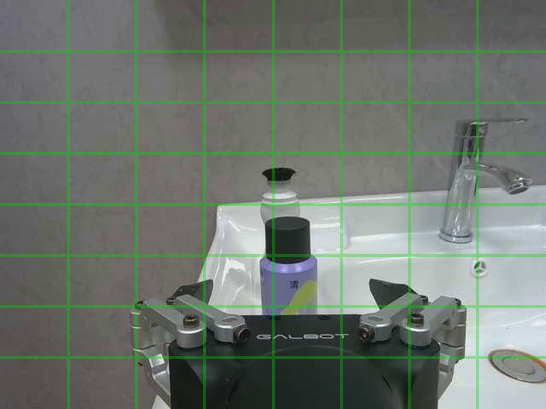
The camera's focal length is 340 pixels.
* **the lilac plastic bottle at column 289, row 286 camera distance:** 0.24m.
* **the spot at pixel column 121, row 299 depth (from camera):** 0.61m.
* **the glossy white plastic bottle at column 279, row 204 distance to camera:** 0.35m.
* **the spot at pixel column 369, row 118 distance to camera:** 0.57m.
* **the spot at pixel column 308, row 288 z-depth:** 0.24m.
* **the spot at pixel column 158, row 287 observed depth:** 0.60m.
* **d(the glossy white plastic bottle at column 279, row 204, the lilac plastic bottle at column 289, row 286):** 0.13m.
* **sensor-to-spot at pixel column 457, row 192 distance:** 0.52m.
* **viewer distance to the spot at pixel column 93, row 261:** 0.59m.
